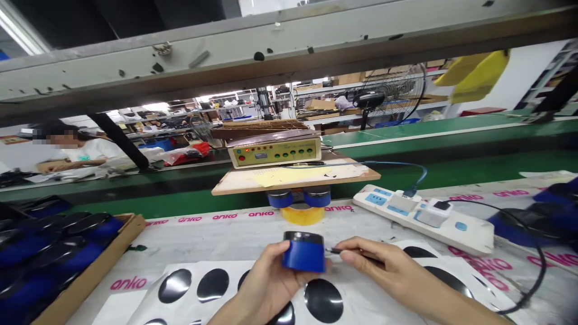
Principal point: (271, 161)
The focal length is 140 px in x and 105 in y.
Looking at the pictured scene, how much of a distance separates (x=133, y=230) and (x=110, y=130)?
0.688 m

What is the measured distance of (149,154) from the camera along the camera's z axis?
0.945 m

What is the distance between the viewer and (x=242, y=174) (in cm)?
40.0

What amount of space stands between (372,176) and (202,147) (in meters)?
0.965

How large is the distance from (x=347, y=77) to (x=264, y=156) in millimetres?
2052

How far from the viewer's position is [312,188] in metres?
0.308

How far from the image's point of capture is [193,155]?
85.0 centimetres

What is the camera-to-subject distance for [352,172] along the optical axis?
317 millimetres

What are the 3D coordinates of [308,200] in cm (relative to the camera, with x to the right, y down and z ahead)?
(8.1, 11.5, 31.2)

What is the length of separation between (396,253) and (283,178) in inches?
8.99

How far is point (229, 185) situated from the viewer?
13.53 inches

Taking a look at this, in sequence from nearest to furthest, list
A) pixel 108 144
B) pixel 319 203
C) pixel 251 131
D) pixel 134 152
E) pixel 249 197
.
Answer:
pixel 319 203 → pixel 249 197 → pixel 251 131 → pixel 134 152 → pixel 108 144

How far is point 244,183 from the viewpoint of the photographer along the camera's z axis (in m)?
0.341

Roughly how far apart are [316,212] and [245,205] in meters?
0.199

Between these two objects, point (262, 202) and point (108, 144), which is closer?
point (262, 202)

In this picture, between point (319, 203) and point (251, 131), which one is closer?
point (319, 203)

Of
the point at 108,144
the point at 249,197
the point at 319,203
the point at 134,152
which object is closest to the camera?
the point at 319,203

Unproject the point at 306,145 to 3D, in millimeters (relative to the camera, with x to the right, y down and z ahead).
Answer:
(96, -60, 387)

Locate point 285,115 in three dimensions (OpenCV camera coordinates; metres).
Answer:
(0.190, -0.843, 1.940)

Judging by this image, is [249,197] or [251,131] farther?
[251,131]

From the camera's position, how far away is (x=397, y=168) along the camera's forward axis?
1.730 ft

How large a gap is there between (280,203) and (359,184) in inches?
12.80

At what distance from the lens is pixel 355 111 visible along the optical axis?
199.9 cm
